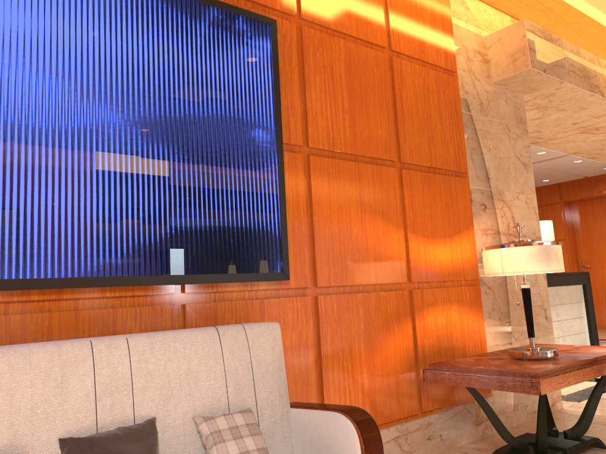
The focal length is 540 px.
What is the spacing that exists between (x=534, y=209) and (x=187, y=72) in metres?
3.39

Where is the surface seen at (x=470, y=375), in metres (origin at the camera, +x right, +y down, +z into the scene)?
(0.91, 0.80, 2.98)

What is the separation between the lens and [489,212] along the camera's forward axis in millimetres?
4274

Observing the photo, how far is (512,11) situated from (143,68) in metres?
3.86

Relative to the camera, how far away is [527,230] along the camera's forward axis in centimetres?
460

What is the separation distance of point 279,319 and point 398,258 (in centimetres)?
101

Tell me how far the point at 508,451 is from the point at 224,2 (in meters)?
2.96

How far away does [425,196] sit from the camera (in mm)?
3723

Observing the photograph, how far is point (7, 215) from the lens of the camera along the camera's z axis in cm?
205

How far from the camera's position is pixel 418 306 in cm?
352

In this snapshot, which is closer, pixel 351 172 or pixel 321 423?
pixel 321 423

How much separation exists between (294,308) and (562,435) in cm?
194

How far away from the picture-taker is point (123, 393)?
1.99 meters

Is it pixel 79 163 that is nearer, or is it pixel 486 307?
pixel 79 163

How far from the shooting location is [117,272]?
228 cm

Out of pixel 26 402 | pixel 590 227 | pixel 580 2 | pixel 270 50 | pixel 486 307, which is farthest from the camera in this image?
pixel 590 227

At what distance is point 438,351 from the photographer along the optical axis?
3593 millimetres

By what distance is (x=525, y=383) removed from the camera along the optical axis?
2734 millimetres

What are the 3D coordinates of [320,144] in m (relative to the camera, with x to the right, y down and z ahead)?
(0.10, -0.49, 3.17)

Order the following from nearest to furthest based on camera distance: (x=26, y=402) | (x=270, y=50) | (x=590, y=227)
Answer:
(x=26, y=402)
(x=270, y=50)
(x=590, y=227)

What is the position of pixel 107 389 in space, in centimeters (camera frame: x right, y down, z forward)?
(-70, 58, 197)

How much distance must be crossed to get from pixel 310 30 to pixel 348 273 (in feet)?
4.85

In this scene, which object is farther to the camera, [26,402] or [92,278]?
[92,278]
